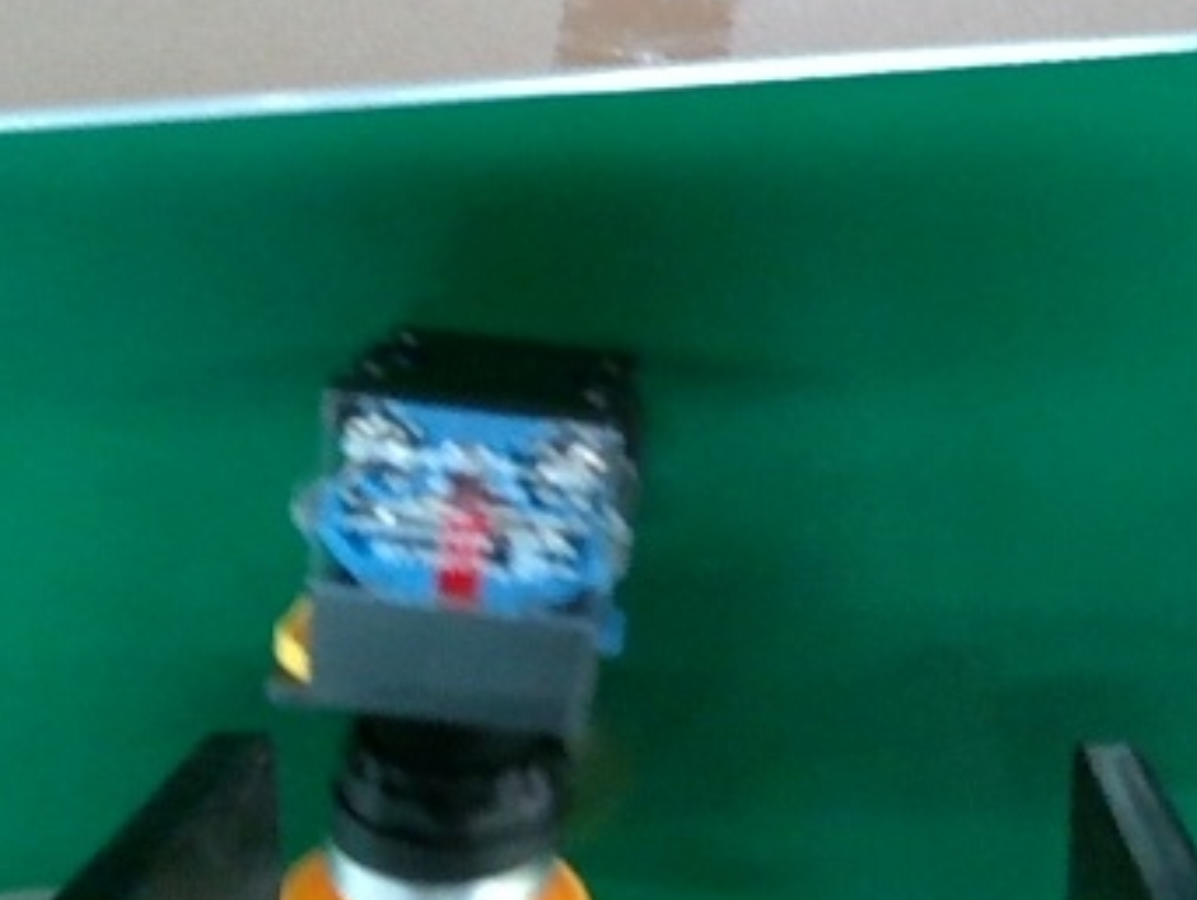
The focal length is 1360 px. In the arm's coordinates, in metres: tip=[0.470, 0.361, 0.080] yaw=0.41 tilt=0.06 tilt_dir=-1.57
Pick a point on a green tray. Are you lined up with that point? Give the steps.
Green tray: pixel (1072, 383)
Where the gripper would land: (696, 708)
Error right in the image: about 0.049 m
Error up in the image: about 0.044 m
Image right, in the arm's axes = (cos(yaw), sin(yaw)) = (cos(0.41), sin(0.41)) = (0.917, 0.399)
Image up, in the arm's axes = (-sin(yaw), cos(yaw)) = (-0.399, 0.917)
Move = error right * image right + error up * image up = 0.049 * (0.917, 0.399) + 0.044 * (-0.399, 0.917) = (0.027, 0.060) m
Target = tip + move = (0.470, 0.361) + (0.027, 0.060) = (0.497, 0.421) m
Length of the move = sqrt(0.027^2 + 0.060^2) = 0.066 m
Lined up (within 0.02 m)? 0.066 >= 0.02, so no
